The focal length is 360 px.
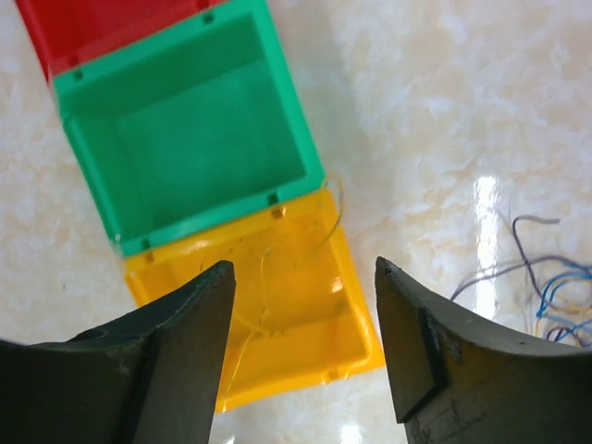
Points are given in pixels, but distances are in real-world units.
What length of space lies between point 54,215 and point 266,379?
24.1 cm

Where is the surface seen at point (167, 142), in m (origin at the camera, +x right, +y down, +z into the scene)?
(-0.111, -0.066, 0.300)

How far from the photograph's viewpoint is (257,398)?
0.242 metres

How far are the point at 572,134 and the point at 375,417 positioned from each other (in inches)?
11.11

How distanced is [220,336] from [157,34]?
0.184m

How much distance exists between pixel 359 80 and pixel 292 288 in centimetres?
17.7

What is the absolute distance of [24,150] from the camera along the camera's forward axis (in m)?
0.315

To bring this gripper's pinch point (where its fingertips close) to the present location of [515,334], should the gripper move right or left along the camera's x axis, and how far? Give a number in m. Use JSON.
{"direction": "right", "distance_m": 0.044}

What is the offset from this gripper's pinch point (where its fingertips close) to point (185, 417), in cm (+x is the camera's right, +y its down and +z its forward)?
(-3.0, 3.0, -6.0)

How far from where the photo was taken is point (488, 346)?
60 mm

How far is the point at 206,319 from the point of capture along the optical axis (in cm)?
10.8

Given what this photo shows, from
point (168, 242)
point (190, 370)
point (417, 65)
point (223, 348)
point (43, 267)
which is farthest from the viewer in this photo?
point (43, 267)

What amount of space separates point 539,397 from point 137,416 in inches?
2.63

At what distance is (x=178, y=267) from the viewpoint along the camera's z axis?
312mm

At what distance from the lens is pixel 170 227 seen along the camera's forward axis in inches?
9.04

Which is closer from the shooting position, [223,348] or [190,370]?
[190,370]

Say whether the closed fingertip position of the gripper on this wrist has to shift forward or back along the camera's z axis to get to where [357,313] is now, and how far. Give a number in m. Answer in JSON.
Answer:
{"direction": "forward", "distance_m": 0.076}

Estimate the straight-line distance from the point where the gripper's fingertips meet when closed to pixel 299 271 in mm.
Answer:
157

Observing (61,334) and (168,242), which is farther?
(61,334)

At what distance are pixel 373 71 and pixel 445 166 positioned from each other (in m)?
0.093

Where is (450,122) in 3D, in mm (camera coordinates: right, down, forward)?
(116, -78, 279)

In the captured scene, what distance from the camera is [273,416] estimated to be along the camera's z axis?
0.329m

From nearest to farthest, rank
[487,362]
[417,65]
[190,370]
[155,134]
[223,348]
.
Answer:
[487,362] < [190,370] < [223,348] < [417,65] < [155,134]

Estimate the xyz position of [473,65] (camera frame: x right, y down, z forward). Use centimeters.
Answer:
(13.1, -11.9, 27.1)

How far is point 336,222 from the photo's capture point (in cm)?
21.8

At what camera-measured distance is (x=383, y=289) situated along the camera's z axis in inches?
5.07
